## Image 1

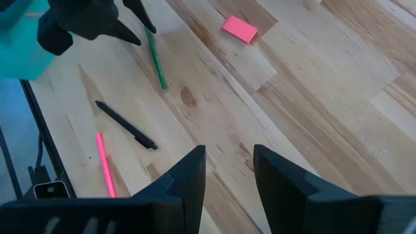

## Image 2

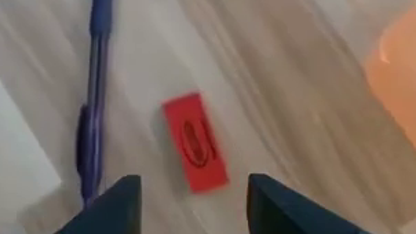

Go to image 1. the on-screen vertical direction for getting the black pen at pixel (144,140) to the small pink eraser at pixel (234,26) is up
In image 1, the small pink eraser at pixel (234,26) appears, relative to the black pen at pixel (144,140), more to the right.
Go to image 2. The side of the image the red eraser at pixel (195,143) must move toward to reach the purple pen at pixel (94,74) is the left.
